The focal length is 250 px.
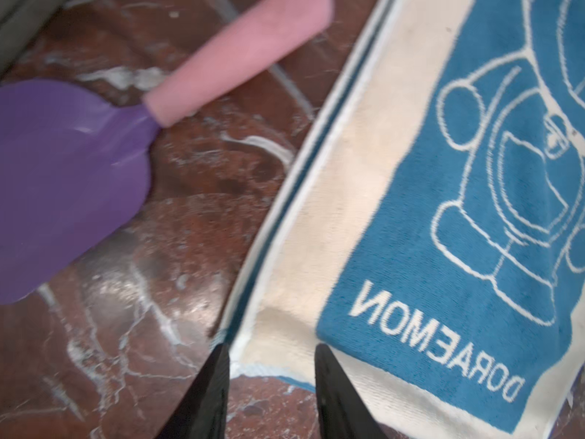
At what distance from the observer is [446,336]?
0.21 metres

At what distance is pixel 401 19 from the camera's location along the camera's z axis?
0.556 feet

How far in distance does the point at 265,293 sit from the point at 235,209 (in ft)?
0.17

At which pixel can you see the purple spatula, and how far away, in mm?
[35,182], 99 mm

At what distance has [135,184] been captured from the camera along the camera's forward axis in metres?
0.12

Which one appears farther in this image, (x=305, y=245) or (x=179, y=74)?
(x=305, y=245)

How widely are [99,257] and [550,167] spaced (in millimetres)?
346

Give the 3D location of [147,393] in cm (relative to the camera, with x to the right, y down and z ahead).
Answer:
(-8.8, 9.9, 14.3)

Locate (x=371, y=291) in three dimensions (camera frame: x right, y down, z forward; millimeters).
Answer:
(55, 48, 181)

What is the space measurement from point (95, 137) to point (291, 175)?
10.6cm

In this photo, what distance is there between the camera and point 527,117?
21.3cm

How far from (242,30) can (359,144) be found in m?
0.09

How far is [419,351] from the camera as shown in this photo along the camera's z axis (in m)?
0.20

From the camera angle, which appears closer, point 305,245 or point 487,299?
point 305,245

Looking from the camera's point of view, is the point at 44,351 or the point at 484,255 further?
the point at 484,255

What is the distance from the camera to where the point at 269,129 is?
15.0 cm

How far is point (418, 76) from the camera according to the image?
0.576ft

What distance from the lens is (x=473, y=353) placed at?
22.5 centimetres
